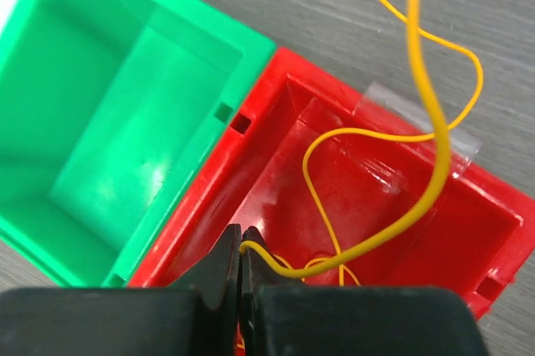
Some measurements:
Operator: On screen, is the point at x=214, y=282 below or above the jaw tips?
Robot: In the 2D image, the point at x=214, y=282 is below the jaw tips.
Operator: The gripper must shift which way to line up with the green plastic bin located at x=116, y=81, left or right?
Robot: Pretty sure it's left.
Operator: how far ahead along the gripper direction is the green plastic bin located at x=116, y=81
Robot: It's 126 mm.
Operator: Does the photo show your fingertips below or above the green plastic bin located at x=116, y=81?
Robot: In the photo, the fingertips are below the green plastic bin located at x=116, y=81.
